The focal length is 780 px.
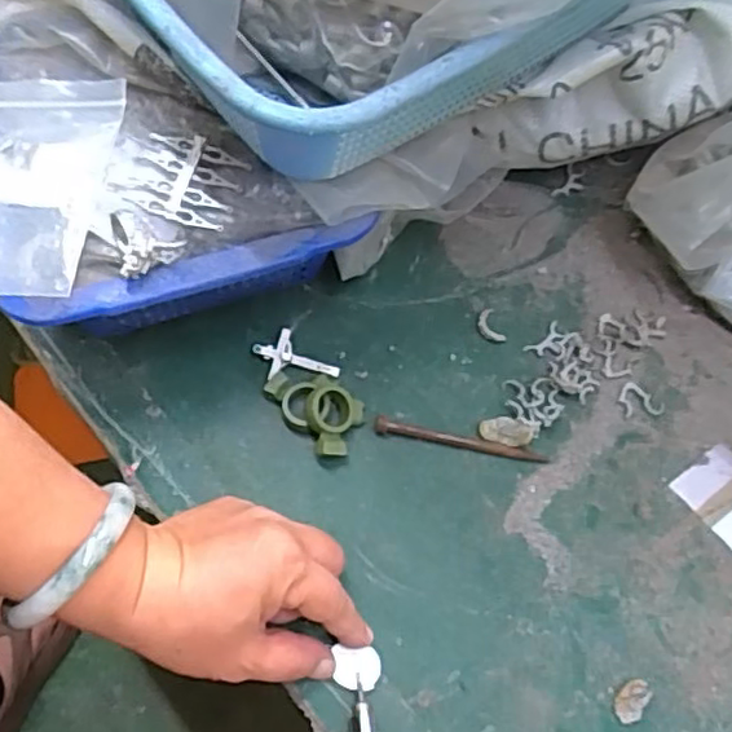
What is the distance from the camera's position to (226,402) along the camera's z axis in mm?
434

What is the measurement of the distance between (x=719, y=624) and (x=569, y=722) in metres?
0.092

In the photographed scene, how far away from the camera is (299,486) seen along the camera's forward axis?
0.414 meters

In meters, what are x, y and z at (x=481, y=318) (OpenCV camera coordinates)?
(0.068, -0.028, 0.461)

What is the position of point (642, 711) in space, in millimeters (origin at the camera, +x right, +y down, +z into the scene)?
(129, 162, 366)

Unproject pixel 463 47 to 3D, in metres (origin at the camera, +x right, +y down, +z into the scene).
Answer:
(0.041, -0.133, 0.327)

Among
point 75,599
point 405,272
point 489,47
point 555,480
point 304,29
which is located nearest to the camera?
point 75,599

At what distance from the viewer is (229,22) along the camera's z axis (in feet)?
1.217

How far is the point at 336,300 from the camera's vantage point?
0.466 metres

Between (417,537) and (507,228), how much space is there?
0.207m

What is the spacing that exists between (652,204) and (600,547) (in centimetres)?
18.8

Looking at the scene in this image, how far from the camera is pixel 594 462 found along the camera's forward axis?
42.5 centimetres

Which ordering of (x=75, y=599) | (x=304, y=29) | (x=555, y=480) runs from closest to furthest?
(x=75, y=599)
(x=304, y=29)
(x=555, y=480)

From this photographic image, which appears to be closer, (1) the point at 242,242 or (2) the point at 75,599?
(2) the point at 75,599

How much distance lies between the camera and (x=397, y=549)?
40.2 cm

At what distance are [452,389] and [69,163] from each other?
0.232m

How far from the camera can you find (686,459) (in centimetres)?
42.7

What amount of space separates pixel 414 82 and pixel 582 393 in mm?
207

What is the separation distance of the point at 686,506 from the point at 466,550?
121 millimetres

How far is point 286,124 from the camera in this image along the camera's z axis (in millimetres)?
308

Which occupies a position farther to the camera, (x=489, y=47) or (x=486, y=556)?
(x=486, y=556)

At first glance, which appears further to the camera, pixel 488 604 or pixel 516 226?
pixel 516 226

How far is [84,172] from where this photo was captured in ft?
1.240
